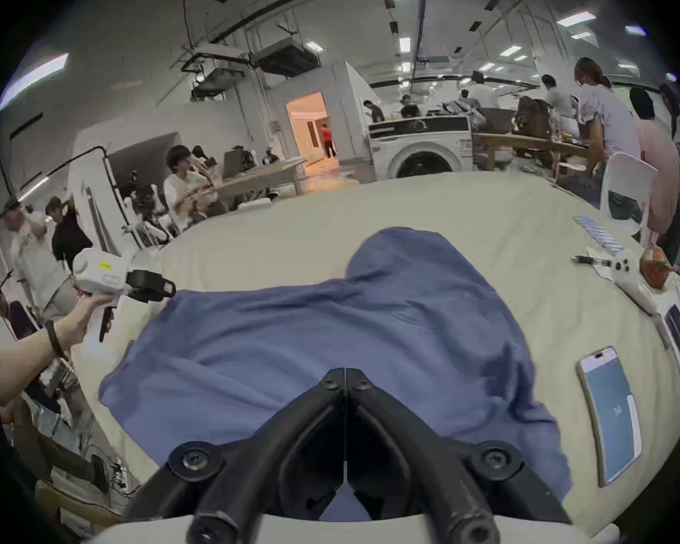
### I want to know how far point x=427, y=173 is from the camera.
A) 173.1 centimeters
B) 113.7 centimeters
B

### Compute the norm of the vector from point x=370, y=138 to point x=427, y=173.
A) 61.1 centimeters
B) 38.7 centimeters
B

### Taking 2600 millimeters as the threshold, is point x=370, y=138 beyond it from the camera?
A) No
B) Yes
A

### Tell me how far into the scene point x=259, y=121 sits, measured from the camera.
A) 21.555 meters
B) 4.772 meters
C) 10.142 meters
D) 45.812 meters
B

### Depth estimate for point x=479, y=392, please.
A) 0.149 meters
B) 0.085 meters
A

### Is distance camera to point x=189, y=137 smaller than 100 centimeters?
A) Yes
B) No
B

